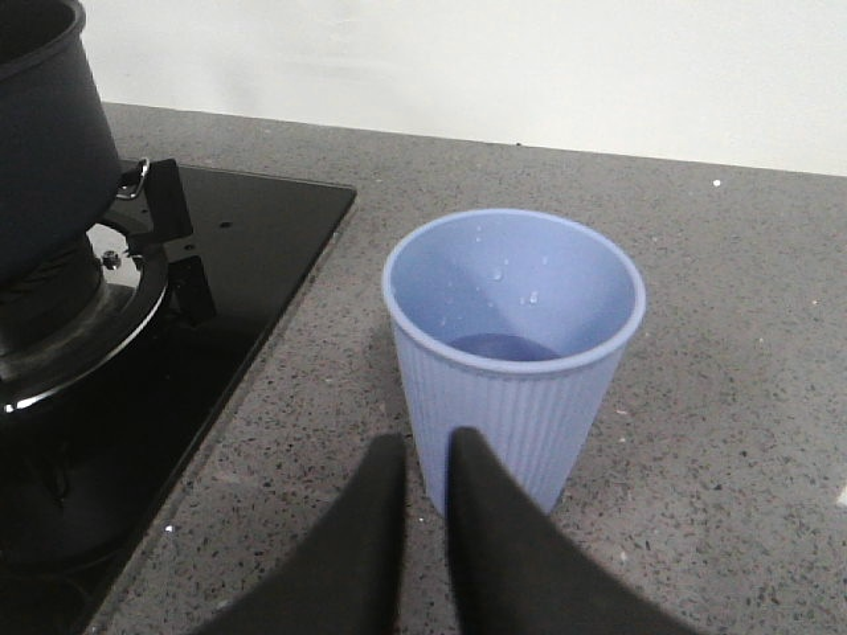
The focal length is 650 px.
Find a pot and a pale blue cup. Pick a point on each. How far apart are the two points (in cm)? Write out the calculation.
Pot: at (46, 119), depth: about 26.7 cm
Pale blue cup: at (516, 344), depth: about 26.1 cm
Difference across the image: about 21.2 cm
Depth difference = 26.7 - 26.1 = 0.6 cm
Distance = sqrt(difference across the image^2 + depth difference^2) = sqrt(21.2^2 + 0.6^2) = 21.2 cm
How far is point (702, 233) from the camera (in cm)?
42.1
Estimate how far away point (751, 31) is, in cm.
43.4
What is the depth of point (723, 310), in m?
0.362
